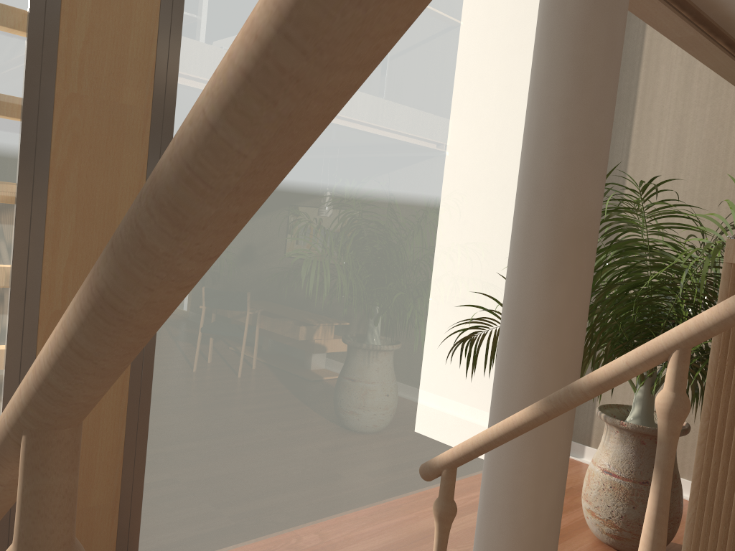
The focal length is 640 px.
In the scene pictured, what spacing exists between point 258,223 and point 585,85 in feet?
6.00

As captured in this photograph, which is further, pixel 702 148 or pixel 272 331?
pixel 702 148

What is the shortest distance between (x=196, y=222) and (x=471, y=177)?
12.6 feet

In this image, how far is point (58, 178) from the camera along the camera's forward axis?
7.61ft

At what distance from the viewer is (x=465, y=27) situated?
3754mm

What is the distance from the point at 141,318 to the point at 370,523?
3.47 m

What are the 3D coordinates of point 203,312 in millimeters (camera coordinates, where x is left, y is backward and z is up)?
(722, -2804, -163)

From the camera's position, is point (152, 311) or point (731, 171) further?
point (731, 171)

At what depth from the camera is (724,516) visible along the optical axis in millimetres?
1261

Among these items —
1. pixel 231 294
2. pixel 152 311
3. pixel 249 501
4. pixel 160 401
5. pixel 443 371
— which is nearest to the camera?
pixel 152 311

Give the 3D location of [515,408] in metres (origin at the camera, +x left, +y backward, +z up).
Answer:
(-0.35, -1.49, -0.31)

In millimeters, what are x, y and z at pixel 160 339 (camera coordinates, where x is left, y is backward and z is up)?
(873, -2683, -271)

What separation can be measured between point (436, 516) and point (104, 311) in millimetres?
1183

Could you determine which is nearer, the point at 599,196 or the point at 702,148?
the point at 599,196

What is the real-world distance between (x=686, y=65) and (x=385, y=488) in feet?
11.6

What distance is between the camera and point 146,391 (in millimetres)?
2654

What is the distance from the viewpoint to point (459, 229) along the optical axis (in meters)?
3.95

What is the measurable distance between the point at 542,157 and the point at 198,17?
1.79 metres

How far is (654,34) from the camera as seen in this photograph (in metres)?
4.62

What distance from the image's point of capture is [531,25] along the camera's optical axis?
4.20 m

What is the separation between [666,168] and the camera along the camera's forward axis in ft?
14.9

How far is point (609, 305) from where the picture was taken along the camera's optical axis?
3.25 m

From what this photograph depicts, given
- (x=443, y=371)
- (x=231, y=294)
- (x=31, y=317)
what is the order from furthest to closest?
(x=443, y=371), (x=231, y=294), (x=31, y=317)
